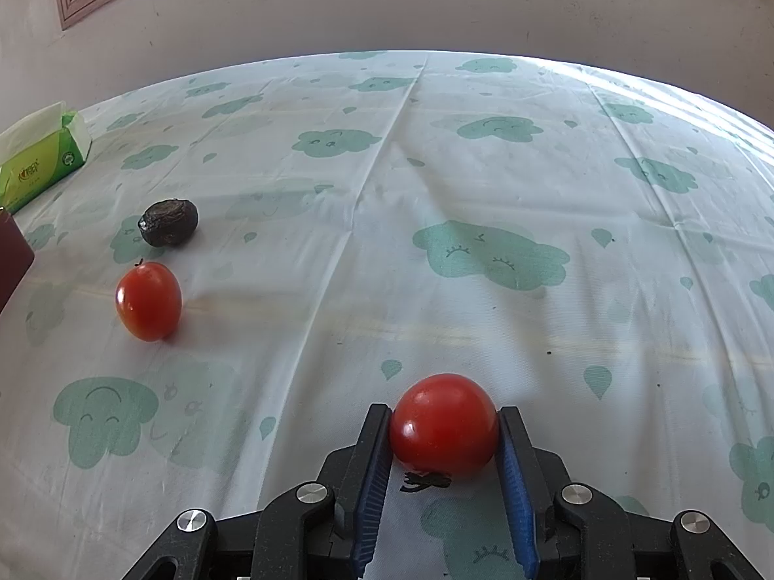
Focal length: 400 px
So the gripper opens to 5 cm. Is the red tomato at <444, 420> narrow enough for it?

yes

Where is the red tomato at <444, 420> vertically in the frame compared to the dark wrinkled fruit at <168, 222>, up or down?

down

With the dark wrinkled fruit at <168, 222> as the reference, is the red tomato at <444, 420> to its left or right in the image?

right

